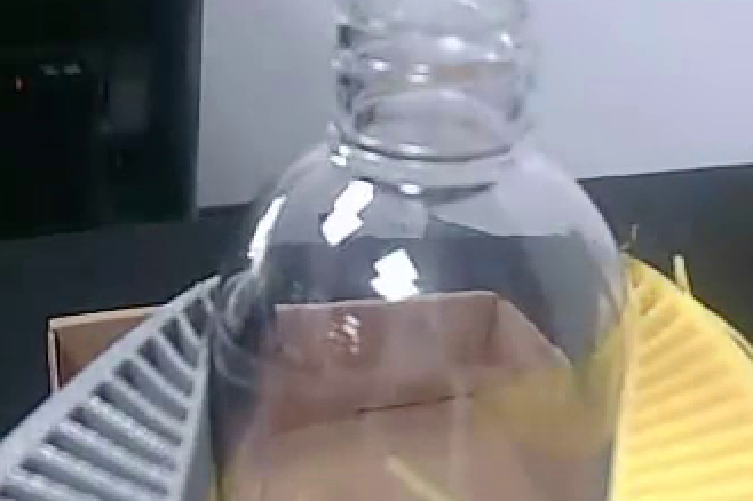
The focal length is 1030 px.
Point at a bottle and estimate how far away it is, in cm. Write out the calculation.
Pixel: (419, 319)
Opposite edges: (213, 322), (625, 322)
Size in pixels = 625 - 213 = 412 px
True size ≈ 4.3 cm
Depth = focal length × true size / size in pixels = 1030 × 4.3 / 412 = 10.8 cm
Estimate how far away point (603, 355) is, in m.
0.10
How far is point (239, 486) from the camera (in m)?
0.10
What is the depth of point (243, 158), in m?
1.61
